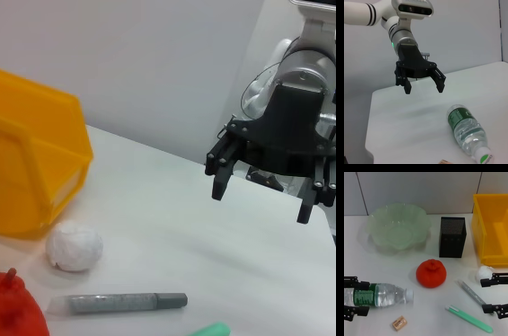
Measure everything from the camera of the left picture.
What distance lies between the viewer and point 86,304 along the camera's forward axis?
448mm

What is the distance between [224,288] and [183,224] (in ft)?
0.418

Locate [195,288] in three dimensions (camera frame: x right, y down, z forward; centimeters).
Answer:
(2.7, 12.0, 54.5)

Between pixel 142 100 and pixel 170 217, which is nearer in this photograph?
pixel 170 217

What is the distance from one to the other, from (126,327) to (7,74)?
30.4 cm

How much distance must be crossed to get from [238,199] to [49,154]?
1.013 ft

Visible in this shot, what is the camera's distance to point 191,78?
2.921 feet

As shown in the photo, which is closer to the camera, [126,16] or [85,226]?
[85,226]

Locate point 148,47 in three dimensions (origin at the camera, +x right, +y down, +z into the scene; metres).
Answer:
(-0.031, -0.193, 0.879)

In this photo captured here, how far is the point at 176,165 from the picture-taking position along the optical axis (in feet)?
2.794

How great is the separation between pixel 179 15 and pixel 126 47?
98 millimetres

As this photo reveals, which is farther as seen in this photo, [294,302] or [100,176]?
[100,176]

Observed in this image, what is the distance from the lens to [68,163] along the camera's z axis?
0.601m

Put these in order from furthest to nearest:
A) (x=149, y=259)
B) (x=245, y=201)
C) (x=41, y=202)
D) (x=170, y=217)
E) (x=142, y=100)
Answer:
(x=142, y=100), (x=245, y=201), (x=170, y=217), (x=149, y=259), (x=41, y=202)

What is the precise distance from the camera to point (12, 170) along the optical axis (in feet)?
1.593

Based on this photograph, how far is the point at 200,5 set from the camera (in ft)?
2.798

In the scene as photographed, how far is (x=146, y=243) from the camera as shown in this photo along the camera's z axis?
1.958ft

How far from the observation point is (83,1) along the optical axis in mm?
865

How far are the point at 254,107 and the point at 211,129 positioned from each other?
3.843 ft

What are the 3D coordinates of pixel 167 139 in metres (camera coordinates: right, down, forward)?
(-0.001, -0.048, 0.927)

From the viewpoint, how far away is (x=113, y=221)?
620 millimetres

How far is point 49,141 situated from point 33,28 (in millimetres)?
354

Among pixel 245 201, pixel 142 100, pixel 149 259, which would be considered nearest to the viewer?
pixel 149 259
